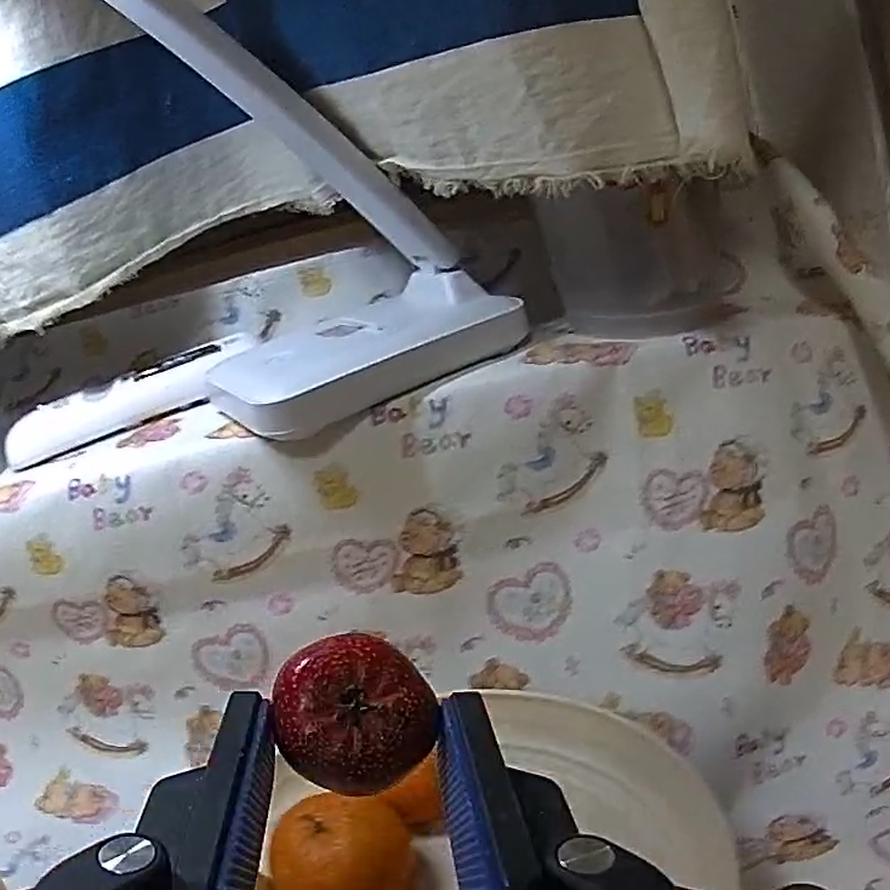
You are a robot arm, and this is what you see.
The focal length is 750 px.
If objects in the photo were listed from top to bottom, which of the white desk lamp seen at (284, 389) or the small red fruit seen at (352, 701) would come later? the small red fruit
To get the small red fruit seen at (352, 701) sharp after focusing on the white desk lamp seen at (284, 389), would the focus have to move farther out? no
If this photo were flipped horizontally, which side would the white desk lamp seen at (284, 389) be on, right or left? right
